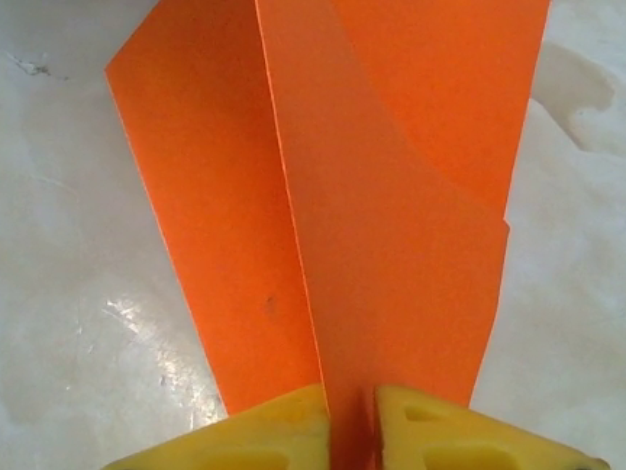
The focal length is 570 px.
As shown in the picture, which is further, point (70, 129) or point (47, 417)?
point (70, 129)

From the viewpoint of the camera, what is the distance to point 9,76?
0.133 meters

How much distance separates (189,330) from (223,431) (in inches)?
1.47

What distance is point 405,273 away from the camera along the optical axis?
0.112m

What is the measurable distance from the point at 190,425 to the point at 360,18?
0.091 metres

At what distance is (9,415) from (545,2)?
0.537 ft

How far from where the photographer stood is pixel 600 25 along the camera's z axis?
0.512 feet

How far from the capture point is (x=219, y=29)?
0.139 metres

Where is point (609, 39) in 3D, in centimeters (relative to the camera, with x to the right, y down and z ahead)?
(8.5, -5.6, 15.4)

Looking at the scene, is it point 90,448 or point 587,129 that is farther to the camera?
point 587,129

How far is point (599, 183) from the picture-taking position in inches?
5.25

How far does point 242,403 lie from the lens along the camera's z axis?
107mm

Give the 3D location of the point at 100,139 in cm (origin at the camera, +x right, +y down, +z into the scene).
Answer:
(-4.7, -2.1, 12.8)

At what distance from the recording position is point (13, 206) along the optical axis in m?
0.120

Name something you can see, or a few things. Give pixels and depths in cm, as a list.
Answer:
- paper [384, 105]: 12.7 cm

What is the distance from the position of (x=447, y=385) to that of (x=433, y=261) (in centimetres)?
2.4

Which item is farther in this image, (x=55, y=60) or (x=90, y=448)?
(x=55, y=60)

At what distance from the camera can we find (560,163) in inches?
5.31
